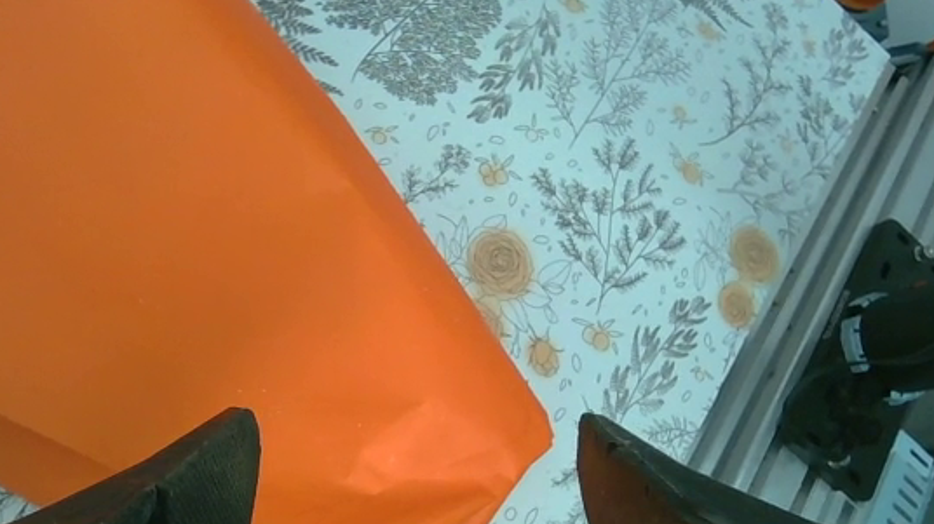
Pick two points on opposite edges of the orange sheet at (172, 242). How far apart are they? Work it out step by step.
Actual size ≈ 21.7 cm
Opposite edges: (38, 502), (278, 40)
Apparent size = √((278 − 38)² + (502 − 40)²) = 521 px
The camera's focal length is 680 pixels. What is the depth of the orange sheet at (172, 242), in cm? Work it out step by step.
Distance = focal length × actual size / apparent size = 680 × 21.7 / 521 = 28.3 cm
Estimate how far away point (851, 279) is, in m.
0.453
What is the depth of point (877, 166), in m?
0.496
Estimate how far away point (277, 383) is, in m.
0.265
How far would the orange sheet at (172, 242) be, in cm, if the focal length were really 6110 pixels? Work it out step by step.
Distance = focal length × actual size / apparent size = 6110 × 21.7 / 521 = 254.5 cm
